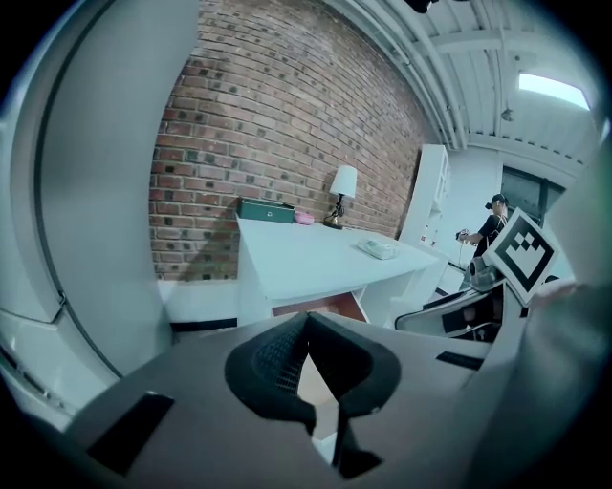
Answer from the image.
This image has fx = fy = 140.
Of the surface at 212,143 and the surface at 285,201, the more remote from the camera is the surface at 285,201.
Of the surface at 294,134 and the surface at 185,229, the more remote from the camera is the surface at 294,134.
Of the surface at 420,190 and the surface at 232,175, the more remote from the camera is the surface at 420,190.
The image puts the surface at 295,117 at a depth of 25.5 inches.
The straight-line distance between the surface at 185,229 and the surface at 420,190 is 85.7 inches.
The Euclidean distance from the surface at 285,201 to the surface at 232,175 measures 12.4 inches.
